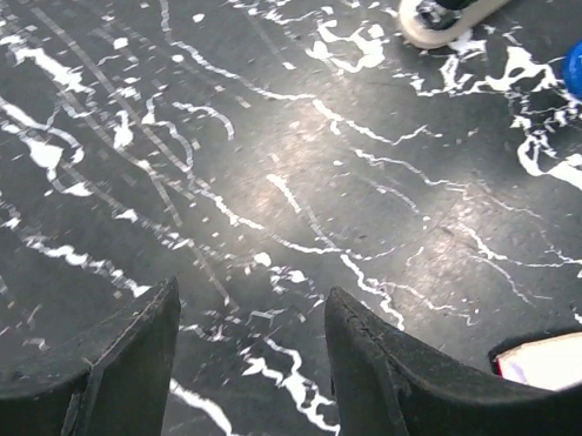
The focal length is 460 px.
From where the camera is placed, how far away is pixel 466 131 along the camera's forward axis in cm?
27.1

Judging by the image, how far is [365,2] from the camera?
0.27m

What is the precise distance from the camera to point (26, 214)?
264mm

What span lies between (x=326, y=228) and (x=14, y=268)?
187 millimetres

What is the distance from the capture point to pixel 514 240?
0.27 metres

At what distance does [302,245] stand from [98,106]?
0.15 metres

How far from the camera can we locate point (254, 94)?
0.887 feet

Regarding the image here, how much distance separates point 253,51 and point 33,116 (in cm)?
13.8

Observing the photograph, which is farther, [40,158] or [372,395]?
[40,158]

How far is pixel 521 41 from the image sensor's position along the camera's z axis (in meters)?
0.27

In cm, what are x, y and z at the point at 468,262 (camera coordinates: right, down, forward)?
(10.0, 2.5, 26.7)

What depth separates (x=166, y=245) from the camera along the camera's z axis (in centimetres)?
26.5

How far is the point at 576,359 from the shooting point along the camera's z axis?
0.831 ft

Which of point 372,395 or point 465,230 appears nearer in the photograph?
point 372,395

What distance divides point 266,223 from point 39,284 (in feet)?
0.46

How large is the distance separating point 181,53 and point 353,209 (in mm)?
136

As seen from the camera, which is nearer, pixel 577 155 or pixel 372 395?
pixel 372 395

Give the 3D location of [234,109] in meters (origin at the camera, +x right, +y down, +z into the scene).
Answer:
(-0.033, -0.063, 0.270)

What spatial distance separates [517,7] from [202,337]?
0.26m

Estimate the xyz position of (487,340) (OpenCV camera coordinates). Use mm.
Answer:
(110, 69, 265)

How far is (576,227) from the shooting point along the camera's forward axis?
26.9 centimetres
